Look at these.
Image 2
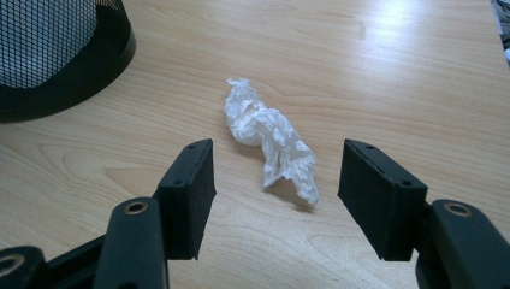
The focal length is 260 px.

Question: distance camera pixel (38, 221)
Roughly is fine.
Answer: ~17 centimeters

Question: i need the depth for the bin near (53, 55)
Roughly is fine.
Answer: ~25 centimeters

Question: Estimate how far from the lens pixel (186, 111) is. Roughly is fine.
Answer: ~23 centimeters

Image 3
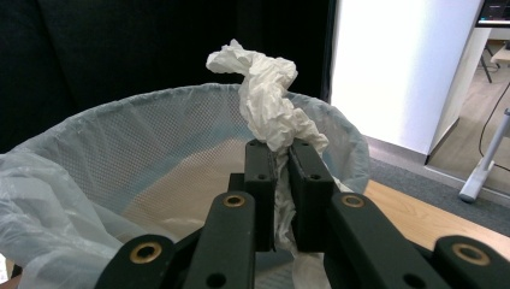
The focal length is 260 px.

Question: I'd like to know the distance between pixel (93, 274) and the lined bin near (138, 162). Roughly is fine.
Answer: ~20 centimeters

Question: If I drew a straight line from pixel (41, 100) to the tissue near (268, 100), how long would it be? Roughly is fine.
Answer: ~116 centimeters

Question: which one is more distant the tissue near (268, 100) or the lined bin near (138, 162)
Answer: The lined bin

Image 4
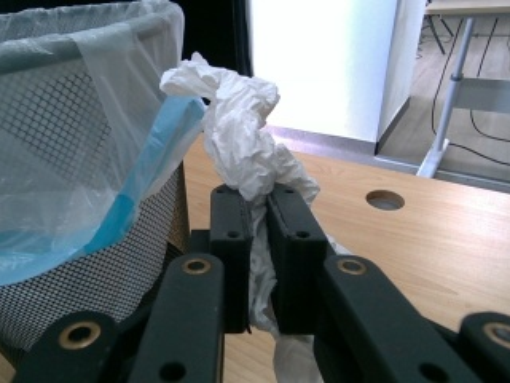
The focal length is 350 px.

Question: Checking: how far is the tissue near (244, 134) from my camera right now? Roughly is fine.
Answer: ~11 centimeters

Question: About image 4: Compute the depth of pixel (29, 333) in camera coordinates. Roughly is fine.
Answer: ~23 centimeters

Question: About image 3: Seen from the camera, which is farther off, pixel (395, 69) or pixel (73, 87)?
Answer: Pixel (395, 69)

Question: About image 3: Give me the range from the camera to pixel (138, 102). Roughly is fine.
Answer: ~27 centimeters

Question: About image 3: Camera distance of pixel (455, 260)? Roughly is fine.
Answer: ~5 centimeters

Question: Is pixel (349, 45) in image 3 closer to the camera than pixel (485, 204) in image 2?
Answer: No

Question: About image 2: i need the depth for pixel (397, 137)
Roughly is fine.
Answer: ~20 centimeters

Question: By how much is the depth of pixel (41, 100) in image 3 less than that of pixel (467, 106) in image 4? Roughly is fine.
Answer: 70 centimeters

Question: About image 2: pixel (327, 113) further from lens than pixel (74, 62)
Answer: No

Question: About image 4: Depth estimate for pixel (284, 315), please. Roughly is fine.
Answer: ~8 centimeters

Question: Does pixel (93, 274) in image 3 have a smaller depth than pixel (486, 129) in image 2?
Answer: Yes

